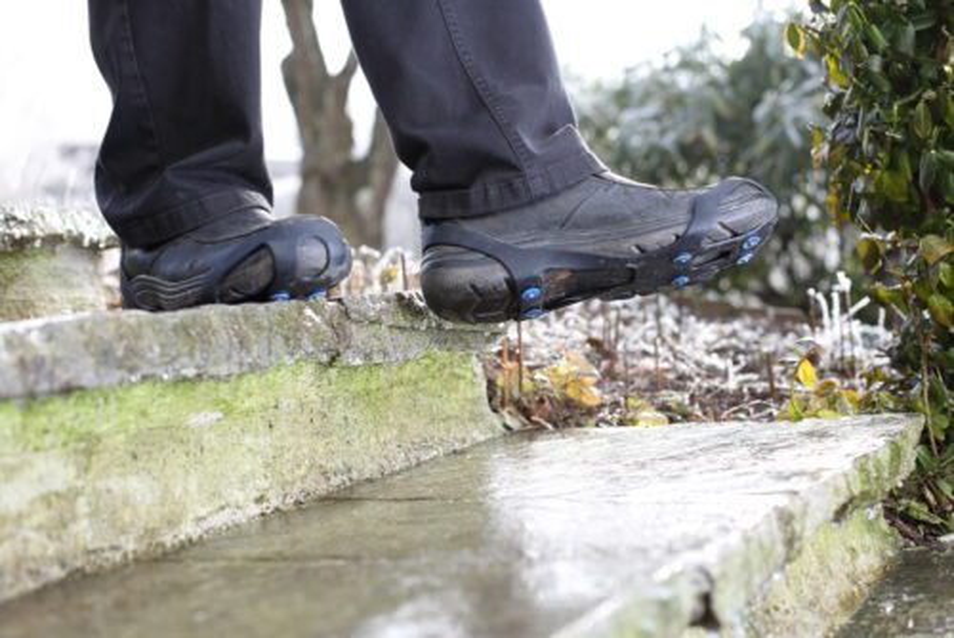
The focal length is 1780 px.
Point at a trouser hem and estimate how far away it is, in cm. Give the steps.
Pixel: (510, 190)
Edges: (420, 214), (603, 165)
Span in pixels = sqrt((603 - 420)**2 + (214 - 165)**2) = 189 px
Real span ~ 15.6 cm
Distance = focal length * real span / span in pixels = 1780 * 15.6 / 189 = 146.9 cm
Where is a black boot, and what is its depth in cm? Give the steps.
Pixel: (590, 247)
Edges: (422, 277), (777, 212)
Span in pixels = sqrt((777 - 422)**2 + (277 - 212)**2) = 361 px
Real span ~ 29.8 cm
Distance = focal length * real span / span in pixels = 1780 * 29.8 / 361 = 146.9 cm
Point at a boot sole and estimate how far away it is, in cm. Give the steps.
Pixel: (498, 295)
Edges: (426, 298), (766, 241)
Span in pixels = sqrt((766 - 426)**2 + (298 - 241)**2) = 345 px
Real span ~ 28.5 cm
Distance = focal length * real span / span in pixels = 1780 * 28.5 / 345 = 147.0 cm
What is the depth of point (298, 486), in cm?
142.3
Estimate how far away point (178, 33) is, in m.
1.490
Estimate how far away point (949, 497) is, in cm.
159.4
